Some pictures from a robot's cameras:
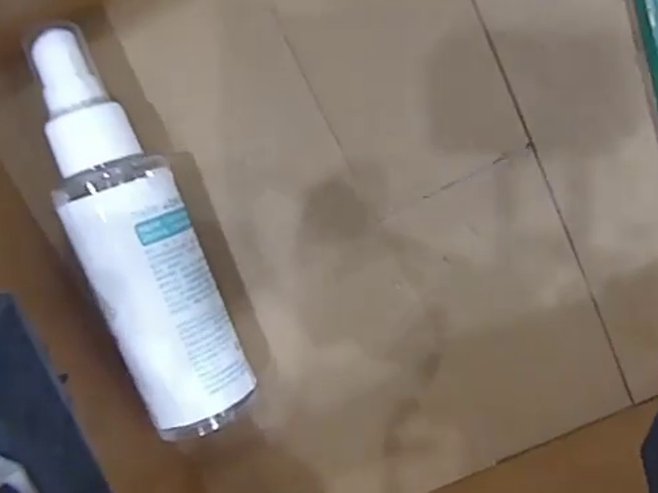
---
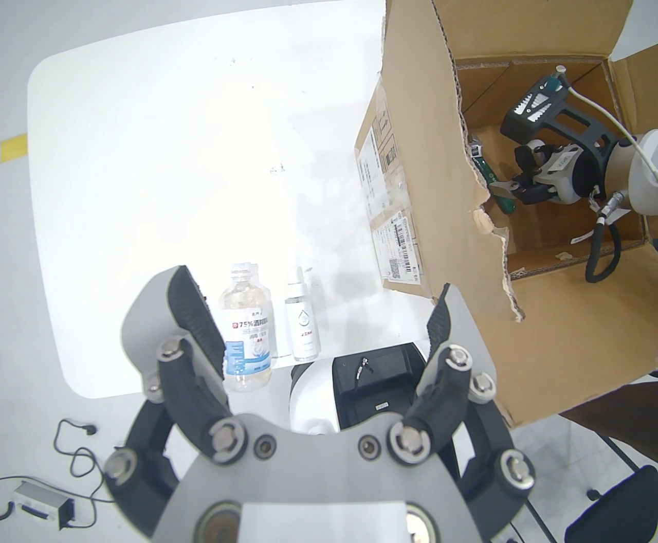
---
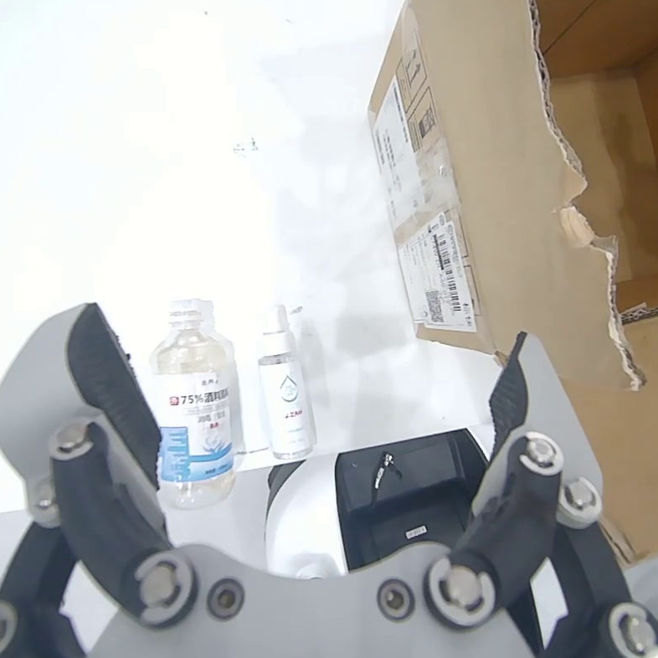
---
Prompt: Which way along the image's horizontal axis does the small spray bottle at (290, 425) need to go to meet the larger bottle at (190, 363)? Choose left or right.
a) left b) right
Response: a) left

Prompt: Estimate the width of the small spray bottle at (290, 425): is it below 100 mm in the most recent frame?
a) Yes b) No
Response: a) Yes

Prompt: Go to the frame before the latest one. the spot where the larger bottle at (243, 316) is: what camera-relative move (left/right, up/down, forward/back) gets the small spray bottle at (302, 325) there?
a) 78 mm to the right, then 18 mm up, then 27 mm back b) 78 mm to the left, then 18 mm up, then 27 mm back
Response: b) 78 mm to the left, then 18 mm up, then 27 mm back

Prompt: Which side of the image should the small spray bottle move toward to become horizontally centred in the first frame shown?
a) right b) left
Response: a) right

